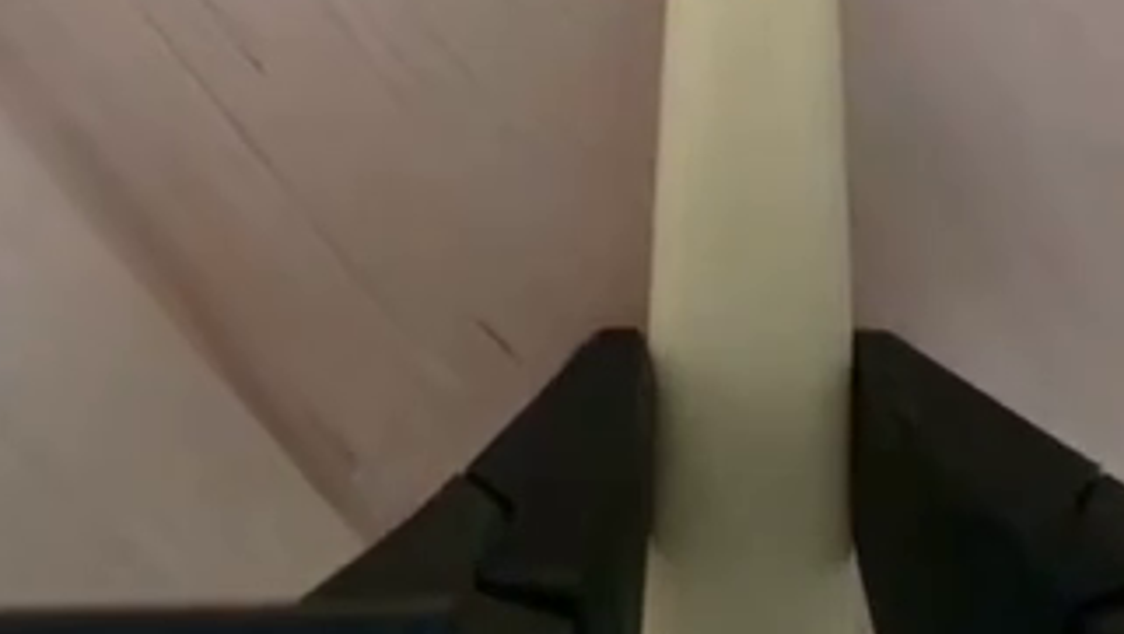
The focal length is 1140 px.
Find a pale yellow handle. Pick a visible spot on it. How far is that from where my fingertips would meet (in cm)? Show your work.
Where the fingertips would meet: pixel (751, 394), depth: about 11.0 cm
Pale yellow handle: pixel (751, 621), depth: about 9.5 cm
Forward = object depth - fingertip depth = 9.5 - 11.0 = -1.5 cm
Right of the fingertips: about -0.1 cm
Down from the fingertips: about 1.7 cm
Total distance = sqrt(forward^2 + right^2 + down^2) = sqrt((-1.5)^2 + (-0.1)^2 + 1.7^2) = 2.3 cm
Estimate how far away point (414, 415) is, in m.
0.113
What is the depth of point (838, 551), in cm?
9.7
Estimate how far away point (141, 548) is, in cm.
11.5
